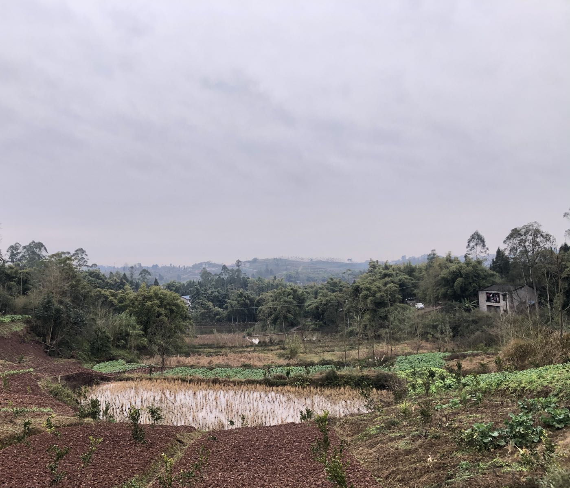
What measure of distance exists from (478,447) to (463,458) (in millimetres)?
259

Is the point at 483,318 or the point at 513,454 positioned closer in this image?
the point at 513,454

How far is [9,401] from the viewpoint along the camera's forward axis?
365 inches

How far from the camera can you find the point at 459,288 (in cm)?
3831

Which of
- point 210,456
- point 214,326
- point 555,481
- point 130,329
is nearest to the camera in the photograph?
point 555,481

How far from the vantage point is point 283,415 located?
432 inches

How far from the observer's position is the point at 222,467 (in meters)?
6.34

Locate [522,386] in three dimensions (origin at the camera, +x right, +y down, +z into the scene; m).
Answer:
(4.86, 2.92, 7.17)

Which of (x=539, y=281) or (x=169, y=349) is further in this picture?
(x=539, y=281)

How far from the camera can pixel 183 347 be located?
29828 millimetres

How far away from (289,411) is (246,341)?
2488cm

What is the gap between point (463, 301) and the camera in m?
38.3

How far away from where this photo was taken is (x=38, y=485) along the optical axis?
17.3ft

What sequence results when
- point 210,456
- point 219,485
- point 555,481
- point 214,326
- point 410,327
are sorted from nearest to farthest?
point 555,481 → point 219,485 → point 210,456 → point 410,327 → point 214,326

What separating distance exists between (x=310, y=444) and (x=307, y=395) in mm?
6236

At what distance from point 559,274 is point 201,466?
15.7 meters

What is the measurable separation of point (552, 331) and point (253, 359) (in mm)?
17553

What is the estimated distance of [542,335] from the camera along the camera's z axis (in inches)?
454

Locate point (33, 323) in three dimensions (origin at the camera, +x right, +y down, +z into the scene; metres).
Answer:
(-16.21, 5.15, 22.70)

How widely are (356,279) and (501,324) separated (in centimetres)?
3815

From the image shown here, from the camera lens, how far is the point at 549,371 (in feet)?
26.0

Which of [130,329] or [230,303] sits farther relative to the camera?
[230,303]

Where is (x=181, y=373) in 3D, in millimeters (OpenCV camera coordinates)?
(-5436, 6813, 18438)
